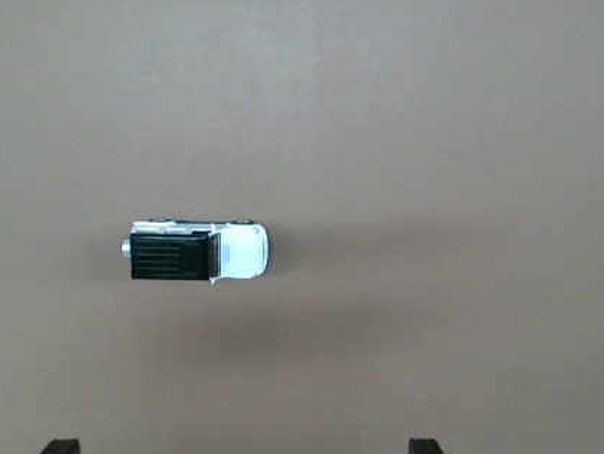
depth of the spot at column 96, row 224
(Unit: cm) No need to be exact. Answer in JSON. -> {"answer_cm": 52}
Are the camera and the spot at column 593, row 295 less than 30cm apart? Answer in JSON. -> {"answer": false}
dist the spot at column 195, row 36 to the spot at column 428, row 239 (cm)? No need to be exact. Answer in JSON. -> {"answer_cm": 29}
Tell me the distance between the camera and the spot at column 428, row 239. (Unit: cm) No need to be exact. Answer in JSON. -> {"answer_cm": 54}
please estimate depth for the spot at column 124, row 336
(Unit: cm) No need to be exact. Answer in JSON. -> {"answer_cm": 54}
From the spot at column 124, row 336, how far is the spot at column 593, row 295 (cm)? No need to be exact. Answer in JSON. -> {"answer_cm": 47}
Distance of the spot at column 145, row 252 from the lens (cm)? No need to be exact. Answer in JSON. -> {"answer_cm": 49}
